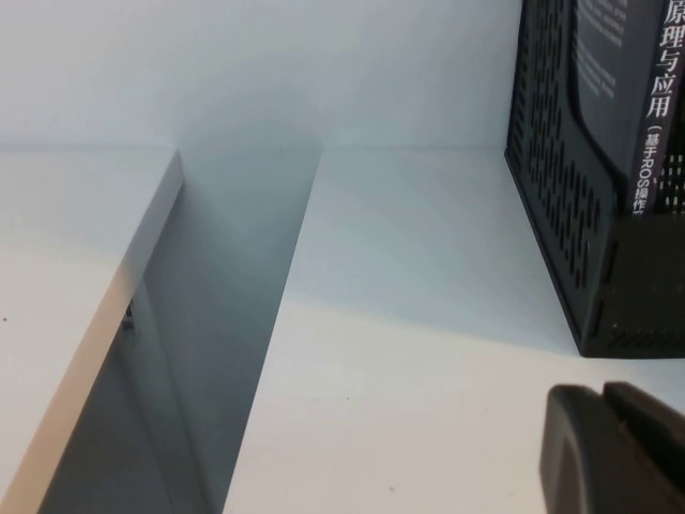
**Depth of pixel column 462, row 60 minus depth of pixel column 272, row 433? A rough figure will do.**
Roughly 212 millimetres.

**Depth of pixel column 17, row 283 minus depth of pixel column 12, row 449? A rough figure will do.**
Roughly 119 millimetres.

**Depth of pixel column 17, row 91 minus depth of pixel column 139, row 251? A rough figure will do.**
Roughly 88 millimetres.

